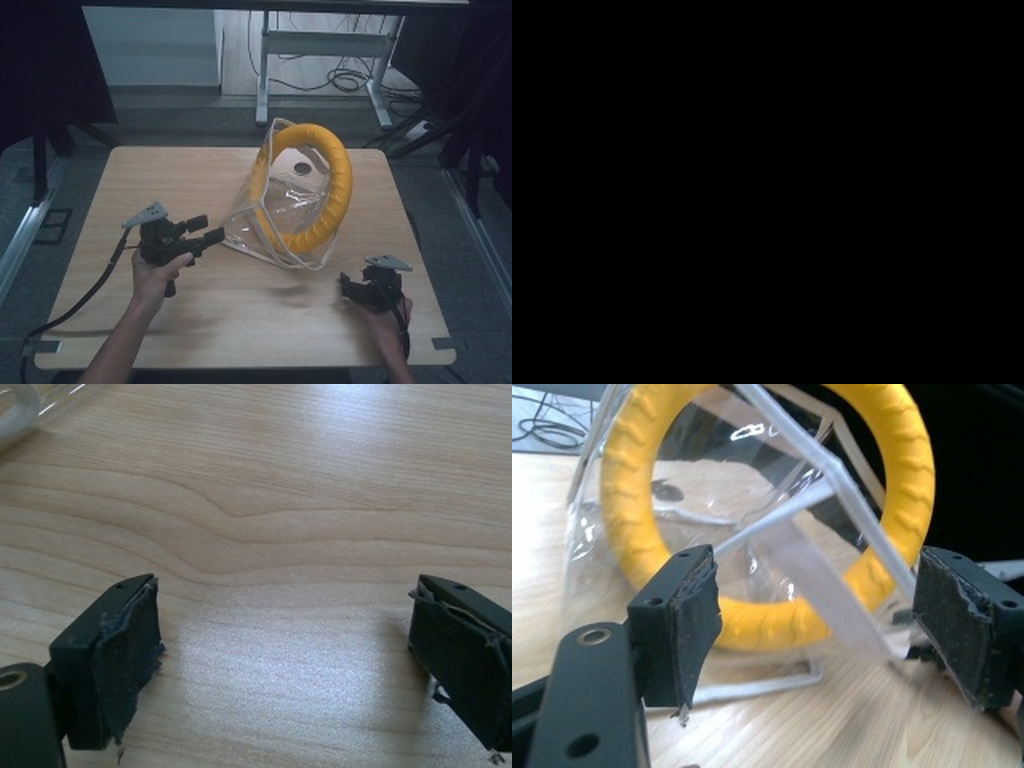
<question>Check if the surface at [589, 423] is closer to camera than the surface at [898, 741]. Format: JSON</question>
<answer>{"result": false}</answer>
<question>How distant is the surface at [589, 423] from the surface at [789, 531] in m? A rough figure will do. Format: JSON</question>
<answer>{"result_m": 1.98}</answer>
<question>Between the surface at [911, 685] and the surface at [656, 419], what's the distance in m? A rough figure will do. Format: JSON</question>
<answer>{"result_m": 0.35}</answer>
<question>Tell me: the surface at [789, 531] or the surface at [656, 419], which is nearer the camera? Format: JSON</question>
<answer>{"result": "surface at [789, 531]"}</answer>
